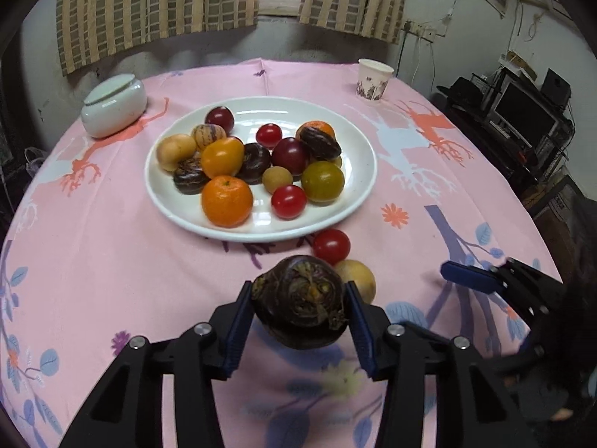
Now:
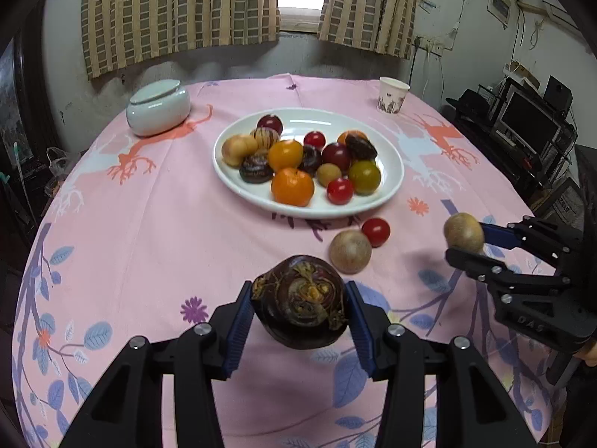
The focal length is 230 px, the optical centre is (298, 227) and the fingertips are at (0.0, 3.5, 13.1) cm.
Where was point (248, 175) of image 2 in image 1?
[181, 185]
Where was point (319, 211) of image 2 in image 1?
[253, 234]
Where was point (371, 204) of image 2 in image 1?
[330, 218]
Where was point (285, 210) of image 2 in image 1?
[208, 233]
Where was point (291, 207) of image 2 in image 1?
[216, 230]
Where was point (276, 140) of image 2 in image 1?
[221, 137]
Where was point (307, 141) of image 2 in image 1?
[259, 136]
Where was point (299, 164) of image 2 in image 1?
[239, 169]
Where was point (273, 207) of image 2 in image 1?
[194, 229]
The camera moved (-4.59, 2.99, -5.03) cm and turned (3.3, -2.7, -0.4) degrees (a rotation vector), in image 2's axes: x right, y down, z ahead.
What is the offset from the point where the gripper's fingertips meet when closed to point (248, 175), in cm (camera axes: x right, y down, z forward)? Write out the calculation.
Match in image 1: (181, 185)
Lens distortion: too large to triangulate
Estimated depth ≈ 25.5 cm
Right of the camera ≈ -5.7 cm
Down from the camera ≈ -5.9 cm
Offset = (right, down, depth) - fingertips = (-5.7, -5.9, 25.5) - (0.0, 3.5, 13.1) = (-5.7, -9.4, 12.4) cm
Would the fingertips close on that exact spot? no
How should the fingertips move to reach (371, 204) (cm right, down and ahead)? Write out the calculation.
Match in image 1: (330, 218)
Lens distortion: too large to triangulate
Estimated depth ≈ 22.0 cm
Right of the camera ≈ 7.3 cm
Down from the camera ≈ -2.2 cm
Offset = (right, down, depth) - fingertips = (7.3, -2.2, 22.0) - (0.0, 3.5, 13.1) = (7.3, -5.7, 8.9) cm
Would the fingertips close on that exact spot? no
